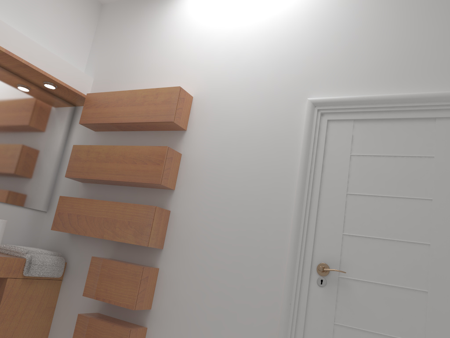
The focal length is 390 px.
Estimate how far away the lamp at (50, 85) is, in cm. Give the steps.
Edges: (43, 83), (57, 87)
Actual size ≈ 10.4 cm
Size in the image = sqrt((57 - 43)^2 + (87 - 83)^2) = 15 px
Depth = focal length * actual size / size in the image = 390 * 10.4 / 15 = 270.4 cm
